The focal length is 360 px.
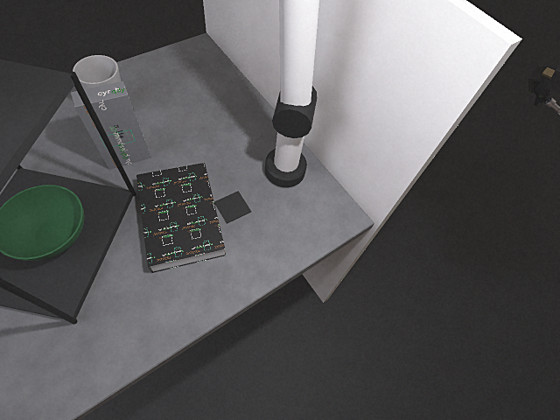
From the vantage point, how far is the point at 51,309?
20.51 inches

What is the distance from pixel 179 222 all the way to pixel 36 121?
297mm

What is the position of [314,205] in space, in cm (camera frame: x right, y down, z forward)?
(7.3, -1.0, 75.5)

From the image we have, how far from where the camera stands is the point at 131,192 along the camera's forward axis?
71.4 centimetres

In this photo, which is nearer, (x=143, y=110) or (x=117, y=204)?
(x=117, y=204)

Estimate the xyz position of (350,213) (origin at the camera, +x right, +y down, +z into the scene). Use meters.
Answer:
(0.149, 0.006, 0.753)

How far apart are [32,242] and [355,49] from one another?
0.652m

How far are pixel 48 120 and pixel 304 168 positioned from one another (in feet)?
1.518

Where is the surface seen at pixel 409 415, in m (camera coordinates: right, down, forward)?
(0.411, 0.649, 1.125)

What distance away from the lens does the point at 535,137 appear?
1.779 metres

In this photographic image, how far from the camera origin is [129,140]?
2.328 feet

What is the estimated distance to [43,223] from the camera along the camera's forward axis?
0.664 metres

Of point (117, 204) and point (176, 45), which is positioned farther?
point (176, 45)

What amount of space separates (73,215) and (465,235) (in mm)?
1403

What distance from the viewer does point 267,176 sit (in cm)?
76.9

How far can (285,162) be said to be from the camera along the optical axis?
2.363 feet

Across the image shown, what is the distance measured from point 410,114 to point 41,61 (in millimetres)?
1915

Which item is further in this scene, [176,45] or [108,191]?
[176,45]

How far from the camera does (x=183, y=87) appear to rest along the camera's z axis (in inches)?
35.12

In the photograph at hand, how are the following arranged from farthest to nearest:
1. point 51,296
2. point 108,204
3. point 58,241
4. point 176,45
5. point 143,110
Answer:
point 176,45 > point 143,110 > point 108,204 > point 58,241 > point 51,296

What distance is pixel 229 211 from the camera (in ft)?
2.383

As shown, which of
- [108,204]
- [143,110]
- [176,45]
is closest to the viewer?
[108,204]

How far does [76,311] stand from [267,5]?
2.195 ft
